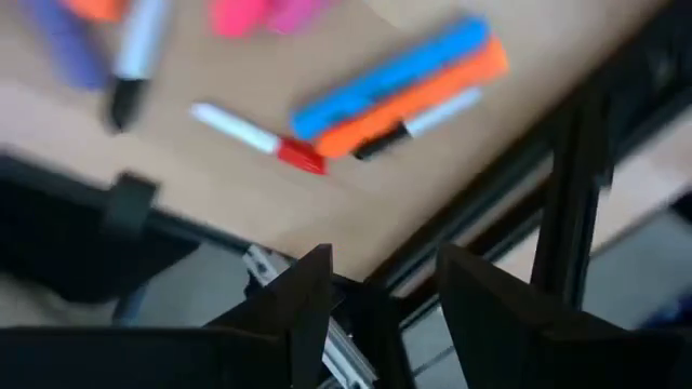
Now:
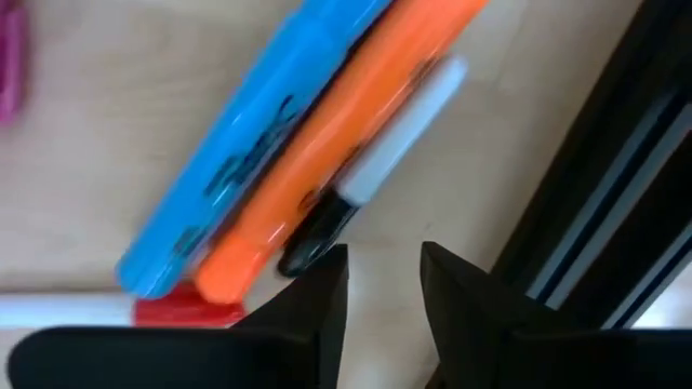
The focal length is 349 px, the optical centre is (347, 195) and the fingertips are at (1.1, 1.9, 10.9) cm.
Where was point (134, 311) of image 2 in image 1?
[278, 146]
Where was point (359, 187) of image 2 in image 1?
[416, 126]
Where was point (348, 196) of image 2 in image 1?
[410, 129]
